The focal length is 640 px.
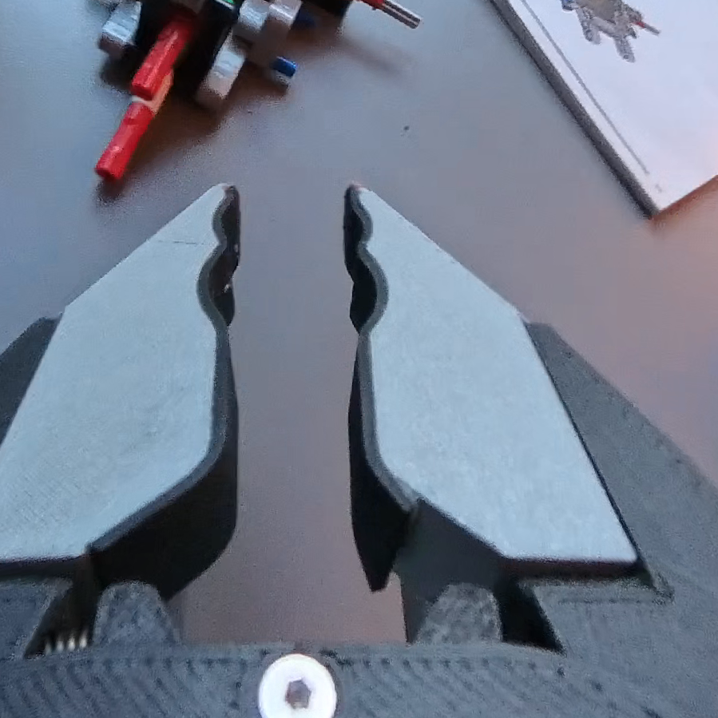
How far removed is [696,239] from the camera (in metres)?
0.26

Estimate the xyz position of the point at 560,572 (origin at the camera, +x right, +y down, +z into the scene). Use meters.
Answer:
(0.019, 0.020, 0.070)

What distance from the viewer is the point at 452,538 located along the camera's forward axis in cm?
7.1

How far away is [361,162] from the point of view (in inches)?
8.09

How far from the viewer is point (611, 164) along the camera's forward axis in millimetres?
250

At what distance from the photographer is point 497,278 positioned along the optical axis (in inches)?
8.47

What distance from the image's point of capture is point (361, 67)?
8.45 inches

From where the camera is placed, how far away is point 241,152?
18.9 centimetres

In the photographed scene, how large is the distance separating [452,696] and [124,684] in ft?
0.08

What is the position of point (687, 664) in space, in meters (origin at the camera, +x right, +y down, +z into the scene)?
(0.028, 0.025, 0.064)

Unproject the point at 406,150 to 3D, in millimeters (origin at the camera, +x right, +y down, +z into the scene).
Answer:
(16, -73, 214)

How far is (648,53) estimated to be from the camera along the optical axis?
0.885 feet

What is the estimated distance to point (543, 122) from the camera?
0.792ft
